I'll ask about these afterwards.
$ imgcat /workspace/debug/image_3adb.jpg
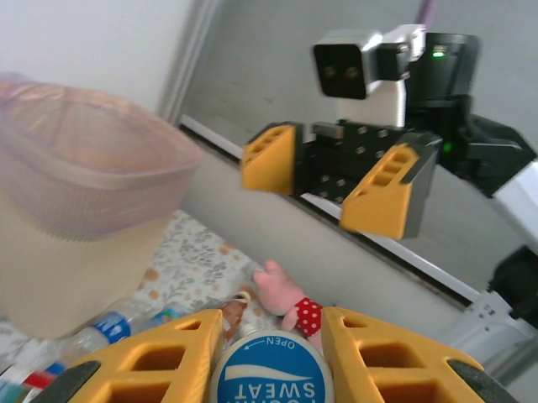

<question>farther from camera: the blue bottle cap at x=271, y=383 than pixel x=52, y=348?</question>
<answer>no</answer>
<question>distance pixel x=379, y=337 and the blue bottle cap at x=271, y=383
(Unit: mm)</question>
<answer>roughly 26 millimetres</answer>
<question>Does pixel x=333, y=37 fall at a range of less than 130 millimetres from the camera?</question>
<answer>no</answer>
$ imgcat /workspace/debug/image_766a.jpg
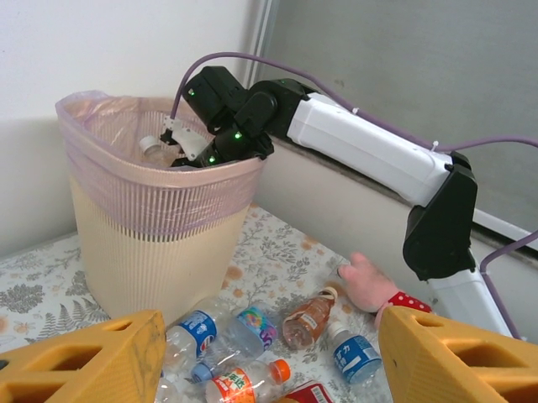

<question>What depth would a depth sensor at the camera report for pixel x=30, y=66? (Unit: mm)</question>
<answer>roughly 510 millimetres</answer>
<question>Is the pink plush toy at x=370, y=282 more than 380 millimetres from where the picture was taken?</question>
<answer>yes</answer>
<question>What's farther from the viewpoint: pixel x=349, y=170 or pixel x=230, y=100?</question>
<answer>pixel x=349, y=170</answer>
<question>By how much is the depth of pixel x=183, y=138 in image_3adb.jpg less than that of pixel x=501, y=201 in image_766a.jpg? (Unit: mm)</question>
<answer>144 millimetres</answer>
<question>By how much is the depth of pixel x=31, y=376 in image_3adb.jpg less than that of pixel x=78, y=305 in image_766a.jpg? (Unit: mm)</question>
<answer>152 millimetres</answer>
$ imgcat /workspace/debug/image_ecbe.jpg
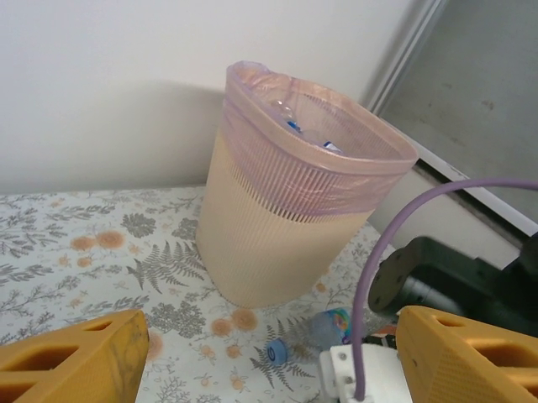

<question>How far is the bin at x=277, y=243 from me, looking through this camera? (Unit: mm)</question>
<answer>roughly 435 millimetres</answer>
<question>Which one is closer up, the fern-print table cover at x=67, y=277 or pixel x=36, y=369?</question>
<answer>pixel x=36, y=369</answer>
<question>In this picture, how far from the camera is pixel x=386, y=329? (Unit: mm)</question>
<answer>roughly 513 millimetres</answer>
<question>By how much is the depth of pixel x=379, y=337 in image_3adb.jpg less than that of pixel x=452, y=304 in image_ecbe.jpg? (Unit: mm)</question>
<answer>155 millimetres</answer>
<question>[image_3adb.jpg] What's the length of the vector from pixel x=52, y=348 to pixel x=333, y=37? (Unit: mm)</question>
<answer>roughly 536 millimetres</answer>
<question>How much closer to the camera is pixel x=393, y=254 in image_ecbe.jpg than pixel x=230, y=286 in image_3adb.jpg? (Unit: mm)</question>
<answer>478 millimetres</answer>
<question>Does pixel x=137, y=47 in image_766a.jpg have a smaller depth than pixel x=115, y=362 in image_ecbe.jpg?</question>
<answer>no</answer>
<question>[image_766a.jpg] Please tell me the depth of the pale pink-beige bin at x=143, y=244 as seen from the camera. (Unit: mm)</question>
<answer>roughly 402 millimetres</answer>
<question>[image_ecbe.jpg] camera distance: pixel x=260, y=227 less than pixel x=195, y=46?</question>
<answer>yes</answer>
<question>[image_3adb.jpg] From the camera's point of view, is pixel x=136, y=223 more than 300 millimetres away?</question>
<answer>yes</answer>
